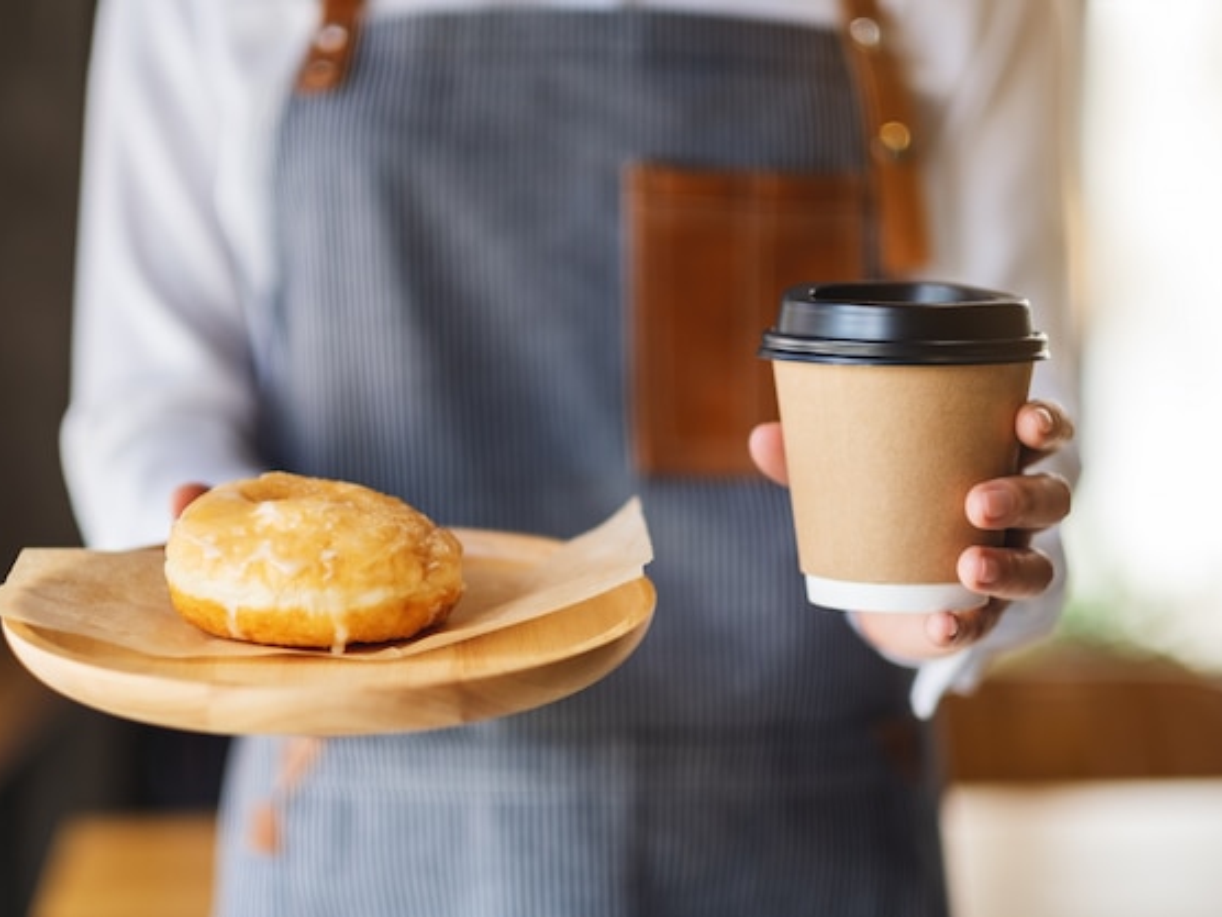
Give an estimate of the overall length of the black plastic lid.

8.7 cm

How long would a straight line from the black plastic lid @ 902,324 to the wooden tray @ 354,685 be?

20.1 cm

What is the length of the wooden tray at its widest or tallest, whichever is longer?

18.0 cm

What is the longest measurement of the donut @ 310,564?

9.9 cm

